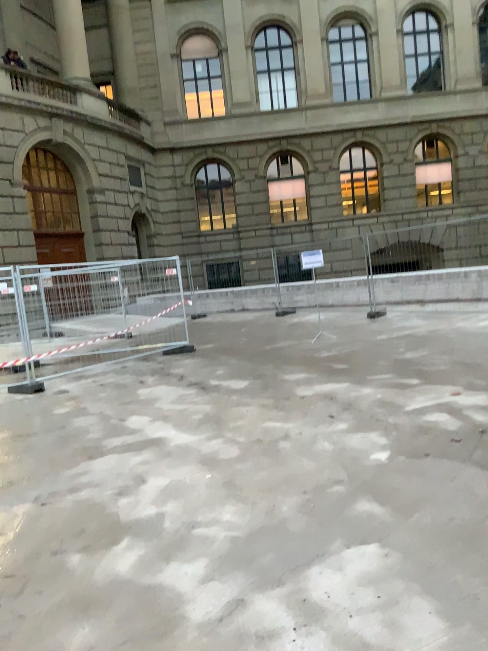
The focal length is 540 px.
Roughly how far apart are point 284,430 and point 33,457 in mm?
2300

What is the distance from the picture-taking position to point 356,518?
3.02m

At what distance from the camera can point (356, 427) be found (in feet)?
15.3

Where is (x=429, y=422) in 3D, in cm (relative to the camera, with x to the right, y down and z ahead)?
(157, 87, 454)

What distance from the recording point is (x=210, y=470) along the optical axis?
160 inches

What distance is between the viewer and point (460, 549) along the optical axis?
2.59 metres

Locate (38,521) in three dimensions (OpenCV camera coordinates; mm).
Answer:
(-1326, 1314, 3494)

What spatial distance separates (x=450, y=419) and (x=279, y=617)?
9.35 feet

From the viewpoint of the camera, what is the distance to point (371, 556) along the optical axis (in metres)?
2.61

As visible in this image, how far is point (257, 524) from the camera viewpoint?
310 cm

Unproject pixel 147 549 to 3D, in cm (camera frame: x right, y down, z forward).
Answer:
(-52, 126, 294)

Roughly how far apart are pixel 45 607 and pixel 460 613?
1810mm

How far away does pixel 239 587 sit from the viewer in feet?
8.11

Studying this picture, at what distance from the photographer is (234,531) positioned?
9.96ft

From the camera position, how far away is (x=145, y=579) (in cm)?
263
